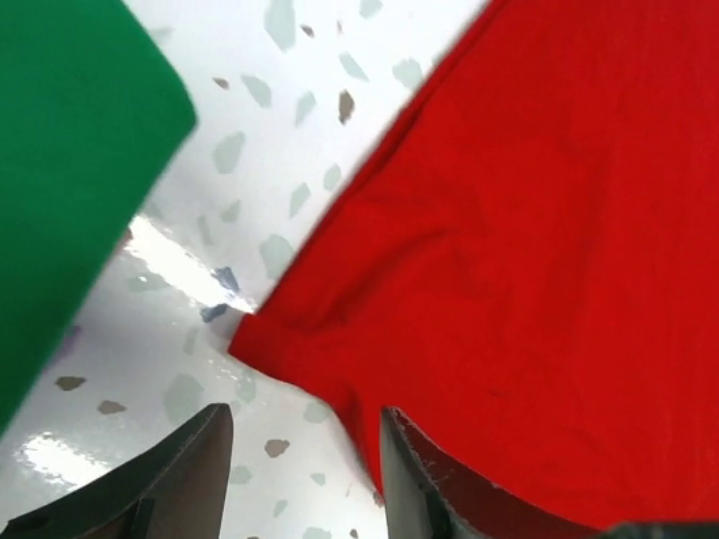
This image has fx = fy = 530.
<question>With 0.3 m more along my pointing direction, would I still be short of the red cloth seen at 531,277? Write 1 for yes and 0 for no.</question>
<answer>0</answer>
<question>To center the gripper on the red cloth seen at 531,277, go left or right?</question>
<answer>Right</answer>
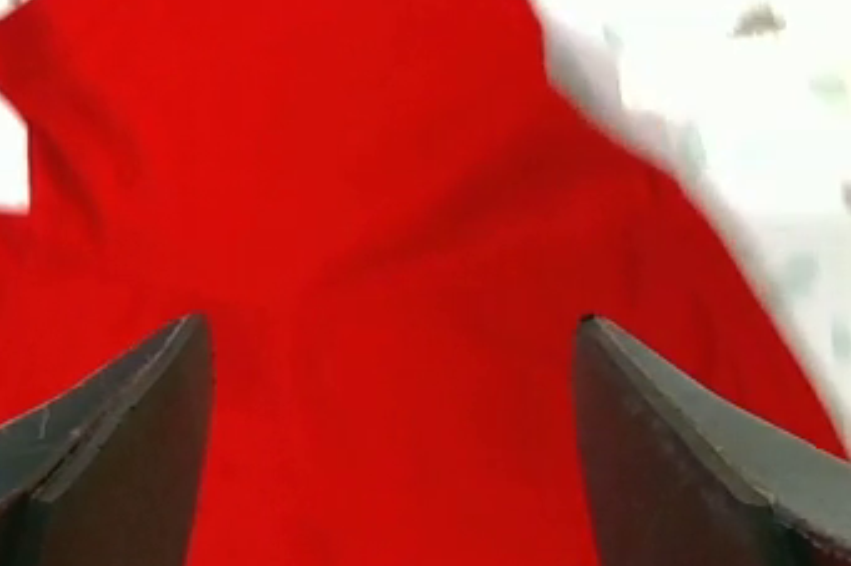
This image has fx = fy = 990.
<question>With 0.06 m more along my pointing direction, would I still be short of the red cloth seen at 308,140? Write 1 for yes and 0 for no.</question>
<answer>1</answer>
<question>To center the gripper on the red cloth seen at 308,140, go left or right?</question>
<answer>Left</answer>
